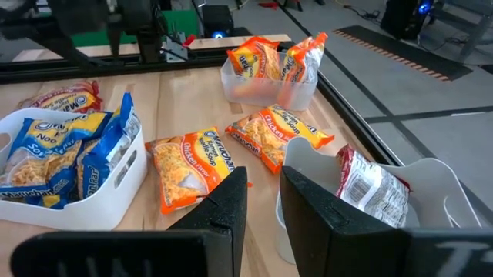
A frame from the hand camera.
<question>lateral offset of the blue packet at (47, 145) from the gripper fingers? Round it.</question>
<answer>left by 10 inches</answer>
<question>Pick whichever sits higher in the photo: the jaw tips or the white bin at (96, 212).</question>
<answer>the jaw tips</answer>
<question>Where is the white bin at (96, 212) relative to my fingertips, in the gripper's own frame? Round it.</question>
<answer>left by 7 inches, down by 5 inches, forward by 5 inches</answer>
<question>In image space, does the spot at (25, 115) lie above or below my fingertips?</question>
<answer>above</answer>
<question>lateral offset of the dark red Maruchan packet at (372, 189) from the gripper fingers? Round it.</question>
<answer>right by 5 inches</answer>
